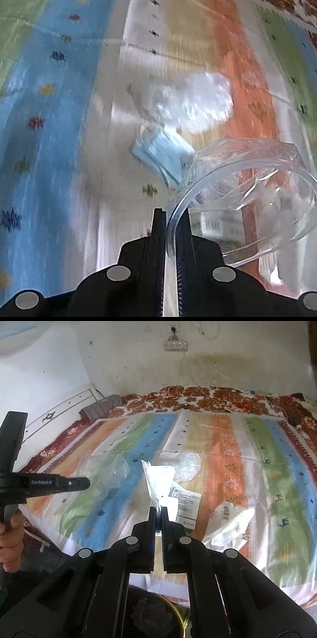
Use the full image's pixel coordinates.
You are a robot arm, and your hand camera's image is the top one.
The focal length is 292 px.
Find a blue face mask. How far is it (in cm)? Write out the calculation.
Pixel: (161, 155)
Edge pixels: (140, 130), (185, 170)
Size in pixels = sqrt((185 - 140)**2 + (170 - 130)**2) = 60 px
Real size ~ 7.7 cm
Depth = focal length * real size / size in pixels = 292 * 7.7 / 60 = 37.5 cm
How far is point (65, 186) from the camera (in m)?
0.292
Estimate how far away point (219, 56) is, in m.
0.519
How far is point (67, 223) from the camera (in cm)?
27.2
